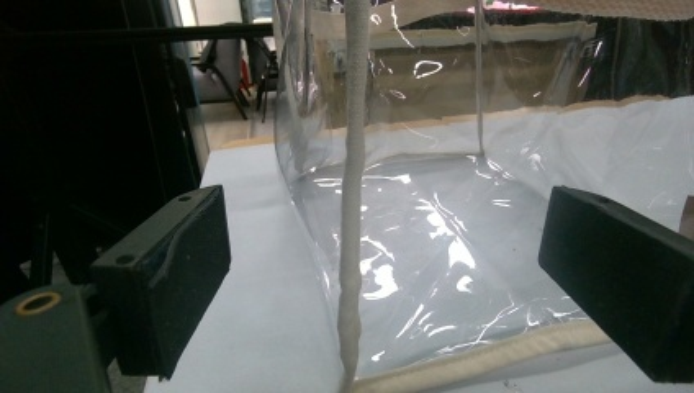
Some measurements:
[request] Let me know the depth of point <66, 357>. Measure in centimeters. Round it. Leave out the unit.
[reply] 5
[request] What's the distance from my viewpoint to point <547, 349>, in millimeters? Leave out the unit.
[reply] 169
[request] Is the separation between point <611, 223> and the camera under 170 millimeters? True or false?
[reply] true
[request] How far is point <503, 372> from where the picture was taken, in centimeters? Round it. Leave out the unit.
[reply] 16
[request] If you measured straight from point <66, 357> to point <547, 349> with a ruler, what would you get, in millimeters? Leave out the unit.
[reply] 188
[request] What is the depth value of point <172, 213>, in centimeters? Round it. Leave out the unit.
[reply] 8
